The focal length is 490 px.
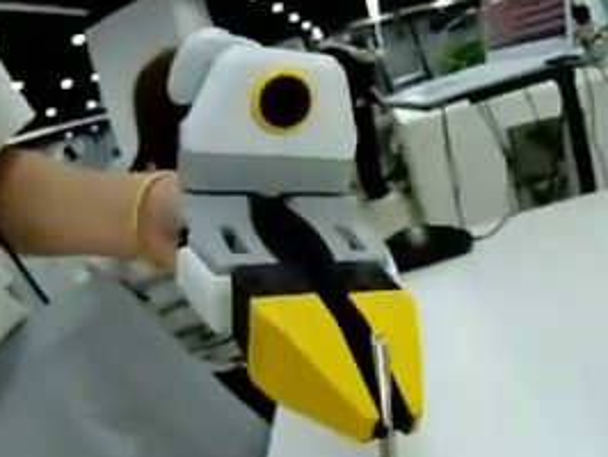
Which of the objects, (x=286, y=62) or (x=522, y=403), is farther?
(x=522, y=403)

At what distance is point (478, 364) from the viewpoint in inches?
12.14

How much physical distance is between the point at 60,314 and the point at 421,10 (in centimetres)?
554.2

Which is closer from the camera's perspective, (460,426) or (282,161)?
(282,161)

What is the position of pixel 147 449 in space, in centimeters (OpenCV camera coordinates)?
(-9.5, 12.4, 25.0)

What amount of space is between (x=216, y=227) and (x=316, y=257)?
0.04 meters

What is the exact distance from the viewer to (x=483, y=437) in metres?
0.24

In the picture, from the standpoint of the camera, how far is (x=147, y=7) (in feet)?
12.32

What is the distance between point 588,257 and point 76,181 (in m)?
0.43

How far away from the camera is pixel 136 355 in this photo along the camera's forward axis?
0.952ft

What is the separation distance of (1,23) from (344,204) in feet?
14.68

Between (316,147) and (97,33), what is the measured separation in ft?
14.54

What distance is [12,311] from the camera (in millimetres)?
240

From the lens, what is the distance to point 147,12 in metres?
3.77

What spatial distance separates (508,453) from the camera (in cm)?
22.2

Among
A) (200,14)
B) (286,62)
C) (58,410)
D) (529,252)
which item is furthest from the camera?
(200,14)

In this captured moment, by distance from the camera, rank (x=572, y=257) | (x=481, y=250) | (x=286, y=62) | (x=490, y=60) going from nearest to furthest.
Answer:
(x=286, y=62)
(x=572, y=257)
(x=481, y=250)
(x=490, y=60)

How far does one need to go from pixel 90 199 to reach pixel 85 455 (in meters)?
0.16

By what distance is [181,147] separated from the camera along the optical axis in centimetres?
19.6

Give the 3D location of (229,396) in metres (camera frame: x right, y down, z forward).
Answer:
(-0.055, 0.118, 0.328)

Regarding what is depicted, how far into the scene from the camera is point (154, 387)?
0.934 ft

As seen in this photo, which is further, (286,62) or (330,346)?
(286,62)

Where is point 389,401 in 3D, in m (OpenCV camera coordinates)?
(0.020, 0.042, 0.112)
